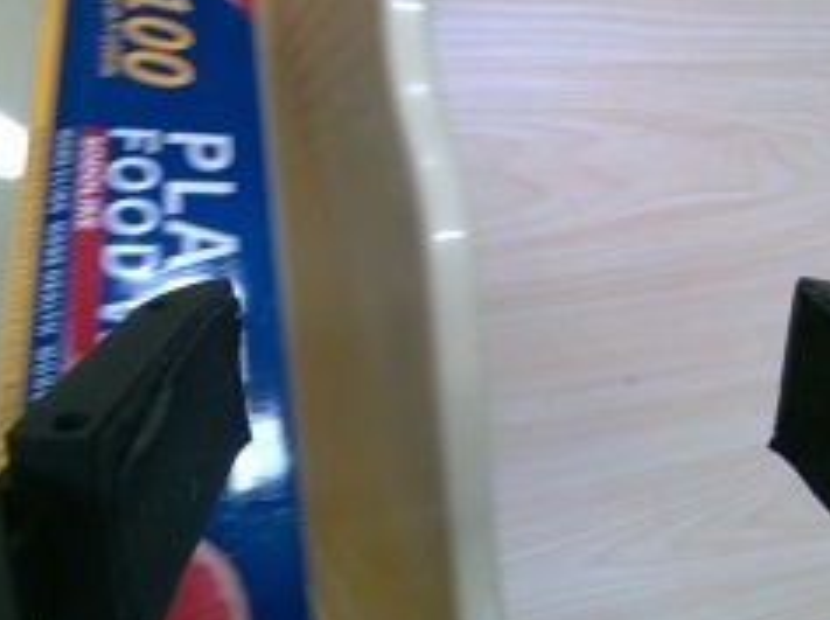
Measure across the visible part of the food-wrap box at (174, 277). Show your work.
Physical size ≈ 5.0 cm
Edges: (14, 293), (276, 268)
Size in pixels = sqrt((276 - 14)^2 + (293 - 268)^2) = 263 px
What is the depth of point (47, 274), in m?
0.15
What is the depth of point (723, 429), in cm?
36.0
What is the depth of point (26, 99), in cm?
25.5
